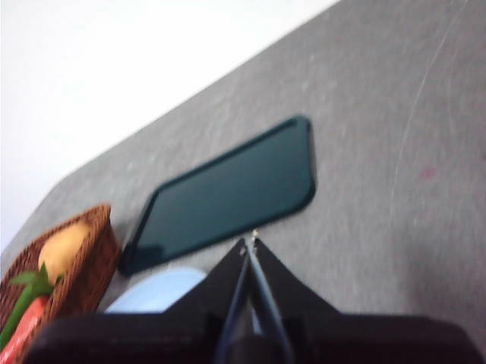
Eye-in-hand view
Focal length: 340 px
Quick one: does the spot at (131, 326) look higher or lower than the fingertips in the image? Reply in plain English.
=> The spot at (131, 326) is lower in the image.
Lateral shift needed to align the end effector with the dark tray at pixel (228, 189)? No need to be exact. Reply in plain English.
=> The side-to-side move that centers the gripper on the dark tray at pixel (228, 189) is 1 inch left.
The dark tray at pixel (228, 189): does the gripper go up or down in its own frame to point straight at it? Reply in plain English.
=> In the gripper frame, pointing straight at the dark tray at pixel (228, 189) requires the gripper to move down.
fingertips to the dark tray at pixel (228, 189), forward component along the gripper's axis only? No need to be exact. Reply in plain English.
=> The along-axis distance from the fingertips to the dark tray at pixel (228, 189) works out to 11 inches.
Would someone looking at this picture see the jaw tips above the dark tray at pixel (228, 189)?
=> No.
